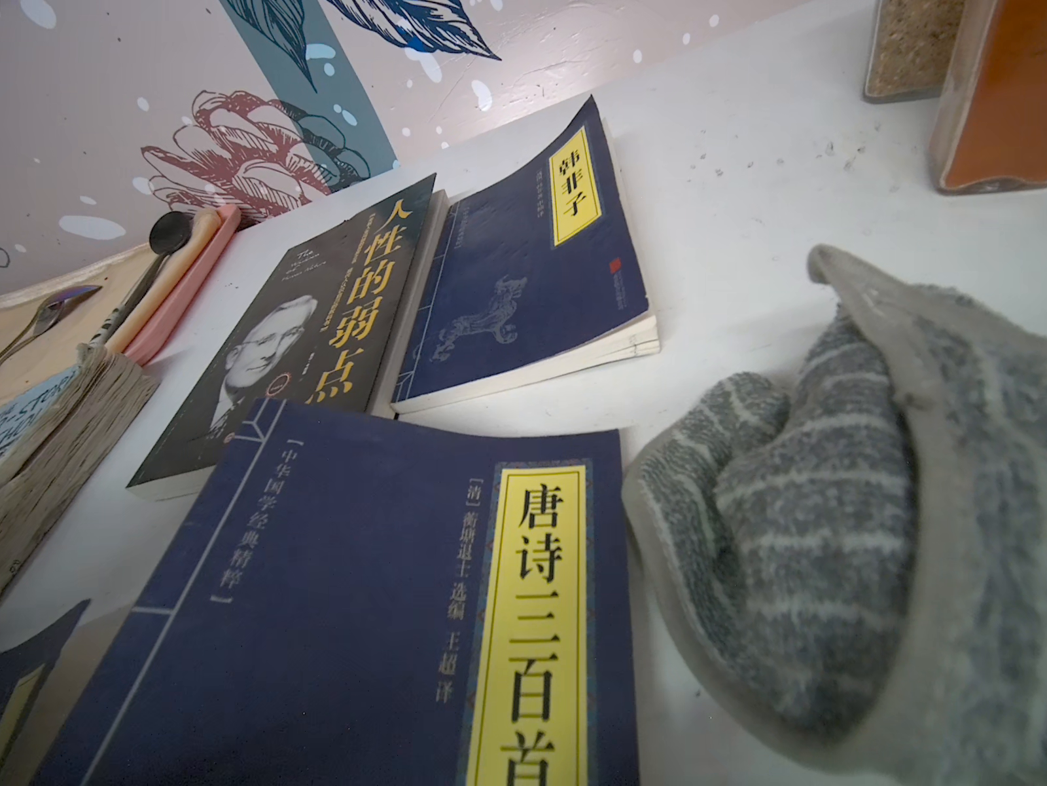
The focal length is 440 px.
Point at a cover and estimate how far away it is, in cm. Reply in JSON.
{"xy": [378, 623], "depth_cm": 10.3}
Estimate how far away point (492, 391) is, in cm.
18.9
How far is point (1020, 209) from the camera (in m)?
0.143
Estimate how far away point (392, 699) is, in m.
0.093
